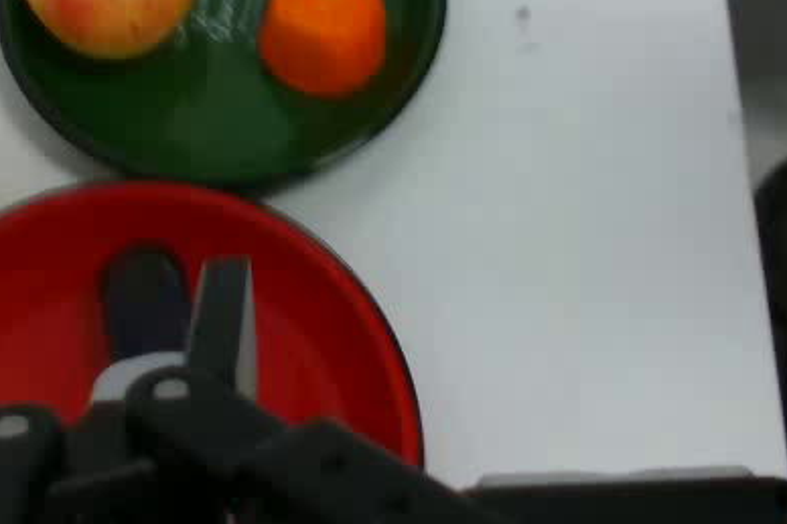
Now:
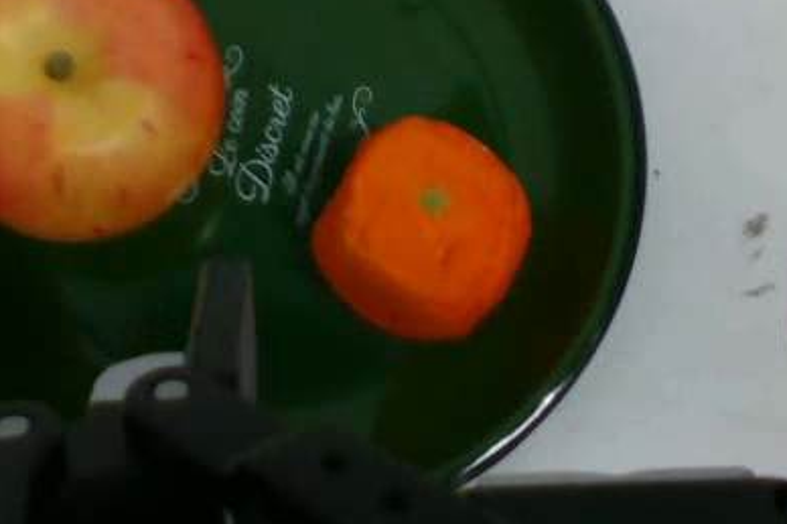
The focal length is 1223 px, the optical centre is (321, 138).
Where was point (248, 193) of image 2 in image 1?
[217, 35]
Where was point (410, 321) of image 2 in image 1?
[322, 66]
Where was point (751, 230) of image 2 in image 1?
[519, 15]
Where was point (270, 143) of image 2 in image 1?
[226, 7]
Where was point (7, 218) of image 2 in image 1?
[82, 23]
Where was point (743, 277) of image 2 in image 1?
[520, 42]
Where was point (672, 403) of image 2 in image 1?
[489, 112]
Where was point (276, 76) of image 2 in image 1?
out of view
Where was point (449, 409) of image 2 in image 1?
[354, 121]
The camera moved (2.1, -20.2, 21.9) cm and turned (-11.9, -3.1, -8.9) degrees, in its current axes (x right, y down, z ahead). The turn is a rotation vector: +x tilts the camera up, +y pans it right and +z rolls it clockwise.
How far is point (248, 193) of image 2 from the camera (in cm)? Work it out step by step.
In image 1: (217, 35)
Lens distortion: small
Corrected for the turn = (217, 35) rotated by (11.9, 3.1, 8.9) degrees = (319, -238)
Shift in y = -238 - 193 = -431 px
Pixels from centre = -238 - 138 = -376 px
Depth = (focal length * move down - pixels from centre * move ahead) / shift = (1223 * (-20.2) - (-376) * 21.9) / (-431) = (-24704.6 - (-8234.4)) / (-431) = -16470.2 / (-431) = 38.2 cm
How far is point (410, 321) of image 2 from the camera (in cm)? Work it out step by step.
In image 1: (322, 66)
Lens distortion: small
Corrected for the turn = (322, 66) rotated by (11.9, 3.1, 8.9) degrees = (421, -189)
Shift in y = -189 - 321 = -510 px
Pixels from centre = -189 - 138 = -327 px
Depth = (focal length * move down - pixels from centre * move ahead) / shift = (1223 * (-20.2) - (-327) * 21.9) / (-510) = (-24704.6 - (-7161.3)) / (-510) = -17543.3 / (-510) = 34.4 cm
